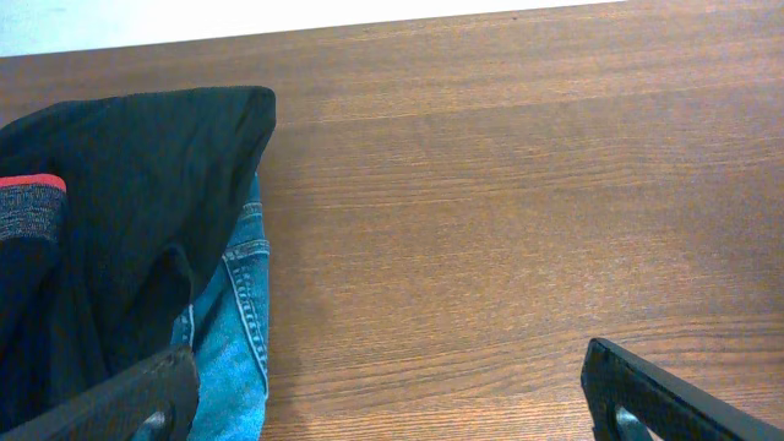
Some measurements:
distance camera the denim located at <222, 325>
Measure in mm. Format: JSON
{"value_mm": 298}

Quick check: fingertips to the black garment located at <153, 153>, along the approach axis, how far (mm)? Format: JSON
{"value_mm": 220}

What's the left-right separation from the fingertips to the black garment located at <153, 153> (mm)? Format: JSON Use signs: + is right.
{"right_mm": -181}

